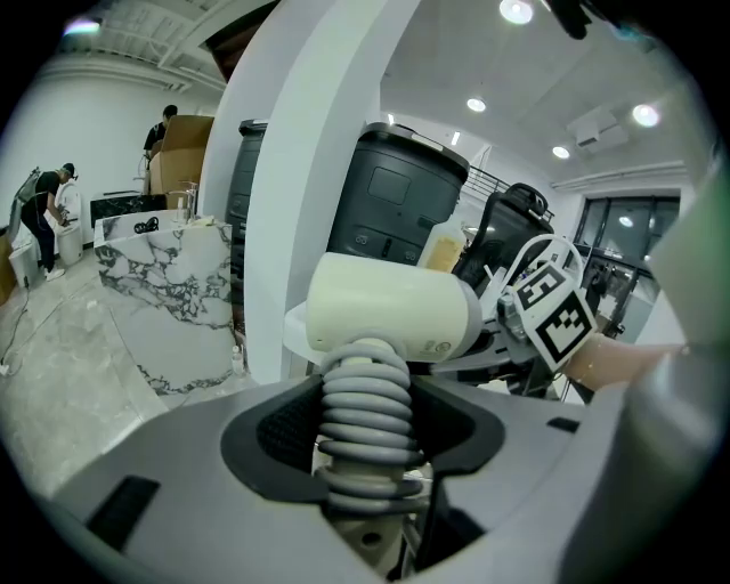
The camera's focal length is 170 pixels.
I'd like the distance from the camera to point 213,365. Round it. 65 centimetres
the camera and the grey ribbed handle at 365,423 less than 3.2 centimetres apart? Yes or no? no
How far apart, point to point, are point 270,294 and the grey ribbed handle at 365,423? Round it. 60 centimetres
